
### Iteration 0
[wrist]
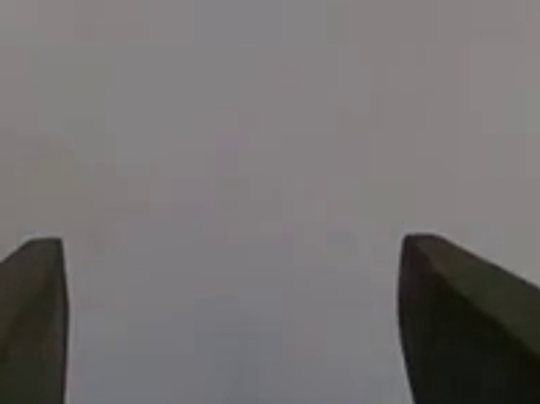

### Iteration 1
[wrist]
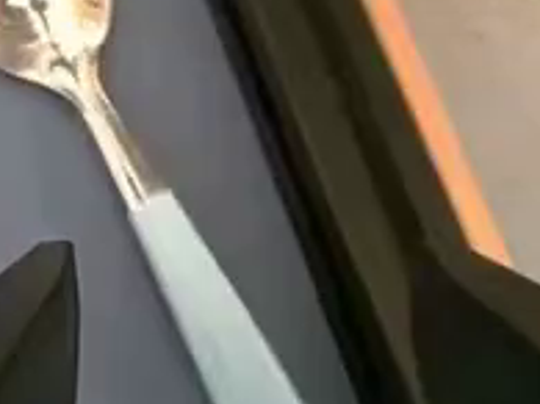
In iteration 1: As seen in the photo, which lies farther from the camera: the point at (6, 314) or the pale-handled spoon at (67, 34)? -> the pale-handled spoon at (67, 34)
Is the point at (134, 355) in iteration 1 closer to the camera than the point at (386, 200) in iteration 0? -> yes
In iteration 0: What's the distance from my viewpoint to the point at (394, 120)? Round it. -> 0.17 metres
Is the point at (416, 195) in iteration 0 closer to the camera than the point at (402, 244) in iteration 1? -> no
